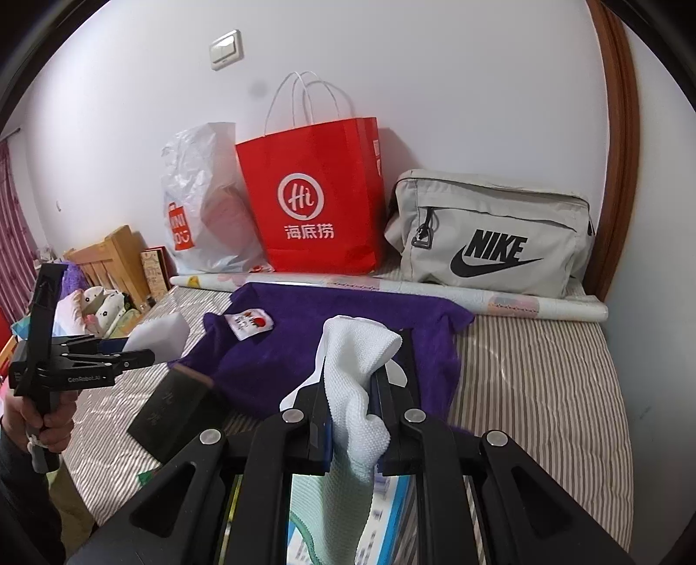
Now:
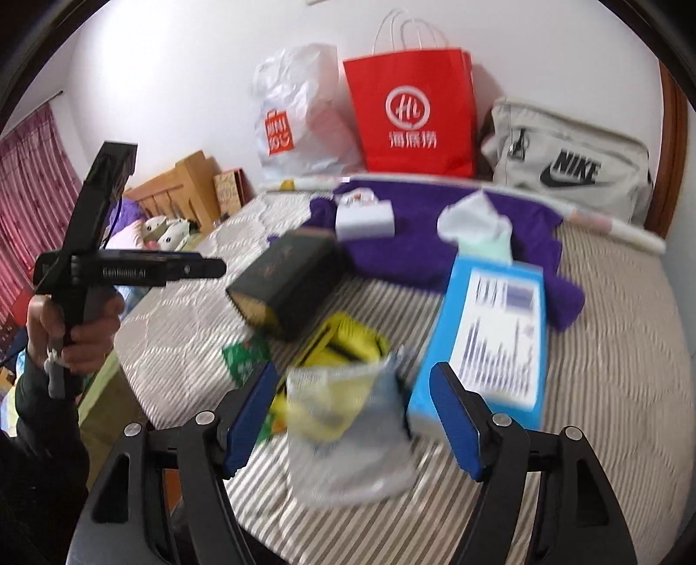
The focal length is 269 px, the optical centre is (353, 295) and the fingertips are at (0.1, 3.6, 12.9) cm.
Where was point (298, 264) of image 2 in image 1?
[179, 410]
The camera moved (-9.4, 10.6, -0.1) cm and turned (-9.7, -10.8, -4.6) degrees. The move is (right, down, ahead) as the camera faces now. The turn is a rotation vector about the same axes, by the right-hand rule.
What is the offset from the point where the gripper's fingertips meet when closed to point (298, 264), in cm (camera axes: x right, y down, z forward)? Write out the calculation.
In image 1: (179, 410)
Lens distortion: too large to triangulate
Depth ≈ 27.1 cm
Right of the camera ≈ -5.7 cm
Down from the camera ≈ -3.2 cm
Offset = (right, down, depth) - fingertips = (-5.7, -3.2, 27.1) - (0.1, 3.6, 12.9) = (-5.8, -6.8, 14.2) cm
Is that point where the fingertips would close? no
